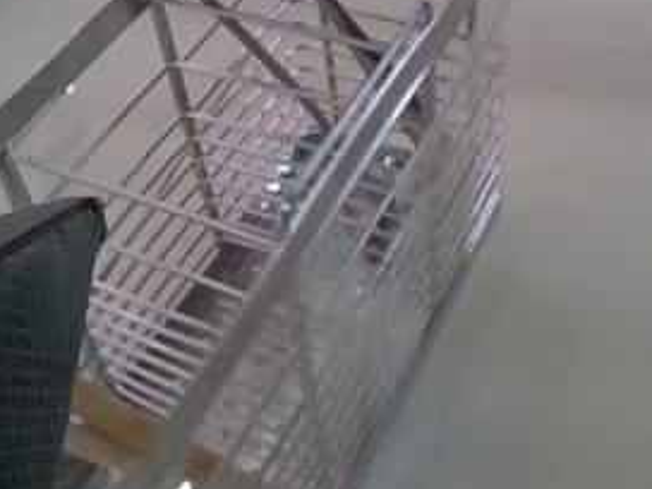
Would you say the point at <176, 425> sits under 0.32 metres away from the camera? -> yes
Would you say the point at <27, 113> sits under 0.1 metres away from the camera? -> no
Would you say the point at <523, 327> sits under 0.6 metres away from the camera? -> yes
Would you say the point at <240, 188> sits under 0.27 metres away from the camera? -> no
